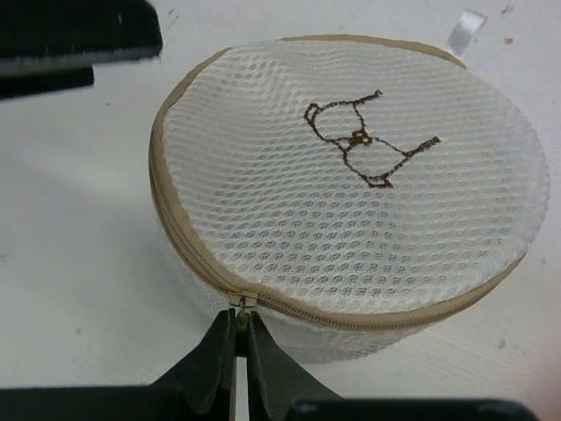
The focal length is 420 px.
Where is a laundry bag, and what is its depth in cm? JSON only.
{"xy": [349, 189], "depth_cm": 15.6}
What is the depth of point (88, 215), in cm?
33.7
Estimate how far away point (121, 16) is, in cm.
10.5
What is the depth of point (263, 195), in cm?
15.8
